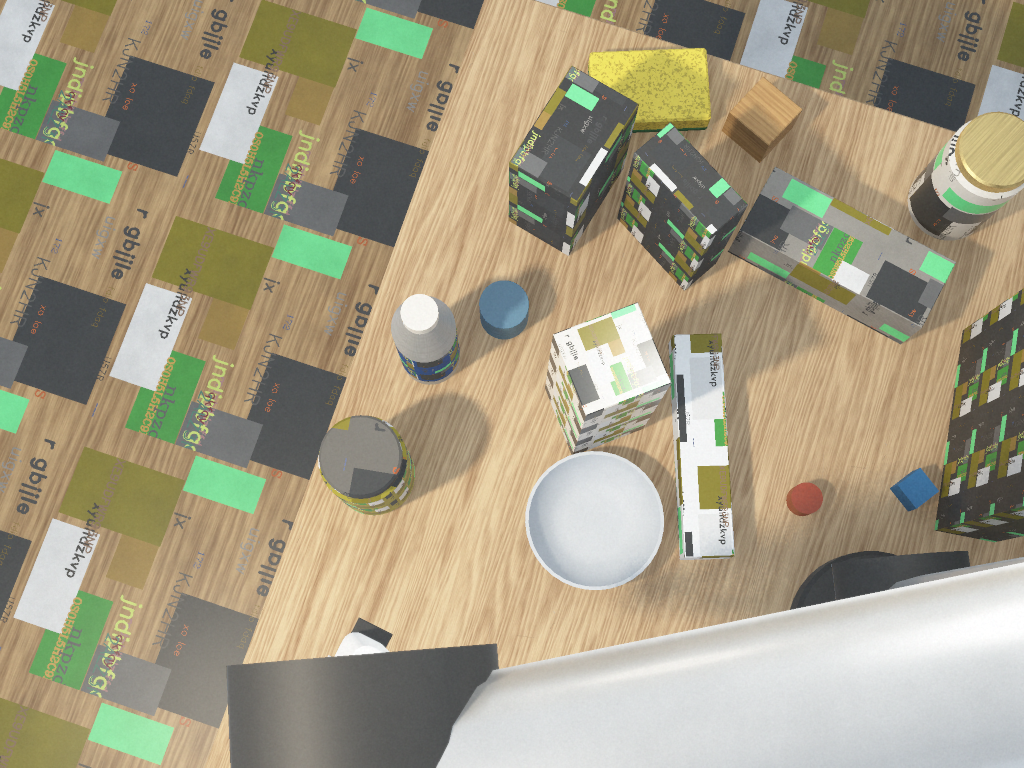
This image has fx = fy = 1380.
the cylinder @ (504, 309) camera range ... 1.22 m
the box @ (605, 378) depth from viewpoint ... 1.03 m
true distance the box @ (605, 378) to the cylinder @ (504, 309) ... 0.22 m
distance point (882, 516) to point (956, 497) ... 0.07 m
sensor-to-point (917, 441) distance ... 1.25 m
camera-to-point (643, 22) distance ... 2.13 m
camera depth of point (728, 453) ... 1.21 m
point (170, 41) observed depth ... 2.13 m
